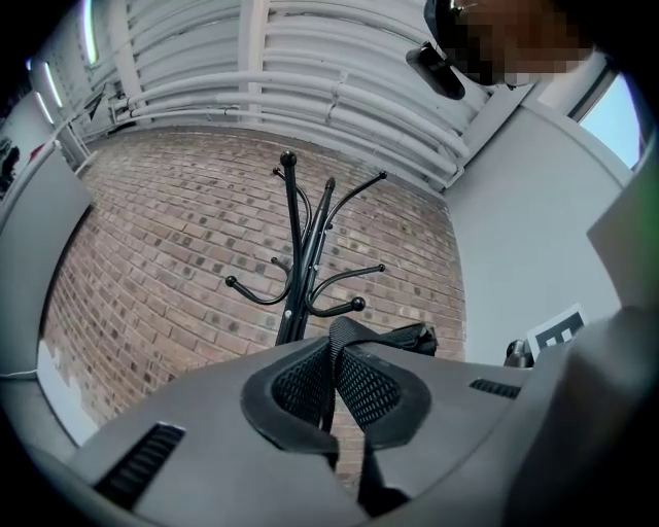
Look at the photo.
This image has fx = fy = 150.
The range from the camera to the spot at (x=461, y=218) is 96.9 centimeters.
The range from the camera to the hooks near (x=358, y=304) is 21.3 centimeters.
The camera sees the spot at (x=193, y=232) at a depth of 54.7 centimeters.
